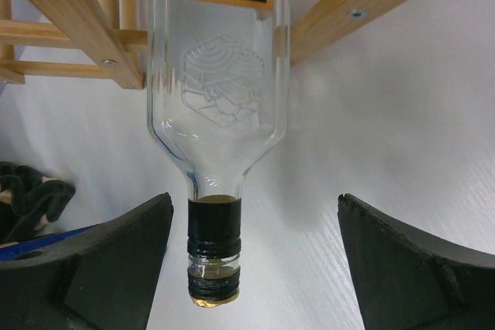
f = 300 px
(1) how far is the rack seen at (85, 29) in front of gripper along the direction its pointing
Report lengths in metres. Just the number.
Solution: 0.047
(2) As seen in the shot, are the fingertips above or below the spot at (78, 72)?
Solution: Below.
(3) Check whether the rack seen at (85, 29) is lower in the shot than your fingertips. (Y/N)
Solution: N.
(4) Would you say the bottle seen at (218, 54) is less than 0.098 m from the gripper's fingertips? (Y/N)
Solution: Y.
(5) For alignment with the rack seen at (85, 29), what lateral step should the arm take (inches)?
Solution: 2.9 to the left
